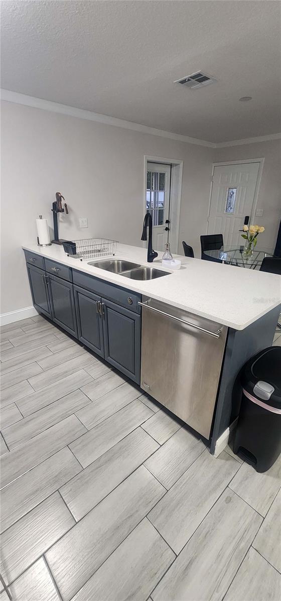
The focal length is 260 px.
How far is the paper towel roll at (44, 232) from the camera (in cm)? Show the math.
Edge pixels: (41, 218), (44, 246)
True size ≈ 31.9 cm
Size in pixels = √((44 - 41)² + (246 - 218)²) = 28 px
Distance from the camera = focal length × true size / size in pixels = 260 × 31.9 / 28 = 296.2 cm
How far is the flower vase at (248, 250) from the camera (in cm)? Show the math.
Edge pixels: (249, 243), (247, 260)
True size ≈ 20.6 cm
Size in pixels = √((249 - 247)² + (260 - 243)²) = 17 px
Distance from the camera = focal length × true size / size in pixels = 260 × 20.6 / 17 = 315.1 cm
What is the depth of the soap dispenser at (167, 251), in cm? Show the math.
Edge pixels: (168, 243), (167, 261)
True size ≈ 15.0 cm
Size in pixels = √((168 - 167)² + (261 - 243)²) = 18 px
Distance from the camera = focal length × true size / size in pixels = 260 × 15.0 / 18 = 216.7 cm
